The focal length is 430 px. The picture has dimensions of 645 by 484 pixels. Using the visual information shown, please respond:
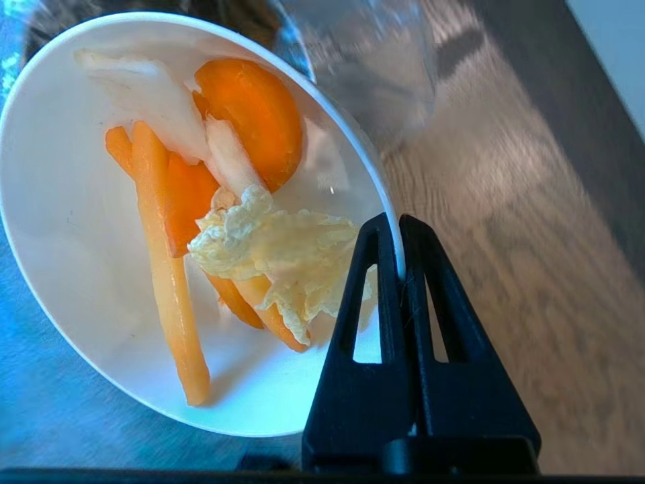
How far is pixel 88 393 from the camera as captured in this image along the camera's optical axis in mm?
718

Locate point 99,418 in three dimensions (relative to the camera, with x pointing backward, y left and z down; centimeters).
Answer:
(-72.8, 35.9, 28.6)

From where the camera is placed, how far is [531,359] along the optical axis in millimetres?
580

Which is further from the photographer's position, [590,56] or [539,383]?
[539,383]

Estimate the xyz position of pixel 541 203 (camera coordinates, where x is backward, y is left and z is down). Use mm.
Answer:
(-525, -278, -49)

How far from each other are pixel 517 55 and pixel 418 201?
8.23 inches

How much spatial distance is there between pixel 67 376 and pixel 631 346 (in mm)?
844

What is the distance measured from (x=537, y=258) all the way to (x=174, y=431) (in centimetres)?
61.1

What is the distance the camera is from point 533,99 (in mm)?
499

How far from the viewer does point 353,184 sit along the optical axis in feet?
0.393

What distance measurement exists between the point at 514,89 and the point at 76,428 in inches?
32.87

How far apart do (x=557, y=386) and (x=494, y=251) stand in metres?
0.226

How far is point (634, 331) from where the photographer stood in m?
0.544

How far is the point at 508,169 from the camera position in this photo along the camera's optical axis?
0.523m

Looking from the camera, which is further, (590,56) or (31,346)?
(31,346)

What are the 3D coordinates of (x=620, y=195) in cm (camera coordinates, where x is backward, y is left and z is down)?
(-50.4, -37.2, -5.8)

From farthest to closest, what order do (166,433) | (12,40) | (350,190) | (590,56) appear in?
(166,433) → (12,40) → (590,56) → (350,190)

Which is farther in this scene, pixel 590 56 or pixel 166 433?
pixel 166 433

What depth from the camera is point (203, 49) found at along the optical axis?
93mm

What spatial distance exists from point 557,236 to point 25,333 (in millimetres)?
795

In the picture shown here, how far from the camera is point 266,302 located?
0.370 ft

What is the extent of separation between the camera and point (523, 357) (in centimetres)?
58.1

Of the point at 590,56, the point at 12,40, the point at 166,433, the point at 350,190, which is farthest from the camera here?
the point at 166,433
